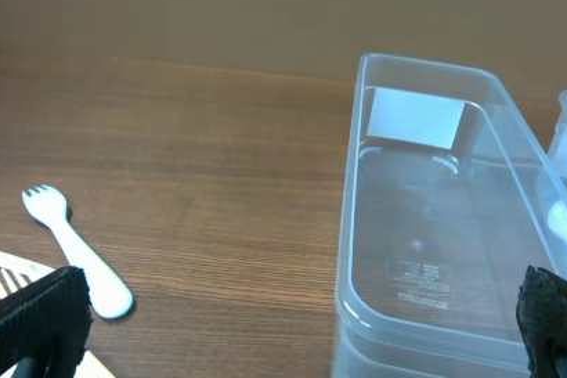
- To move the white handle at (x=109, y=294) away from the middle of the image, do I slide it left or right?
- Left.
- Measuring distance in pixels from the image's bottom edge, which of the white handle at (x=109, y=294) or the white plastic utensil at (x=46, y=204) is farther?
- The white plastic utensil.
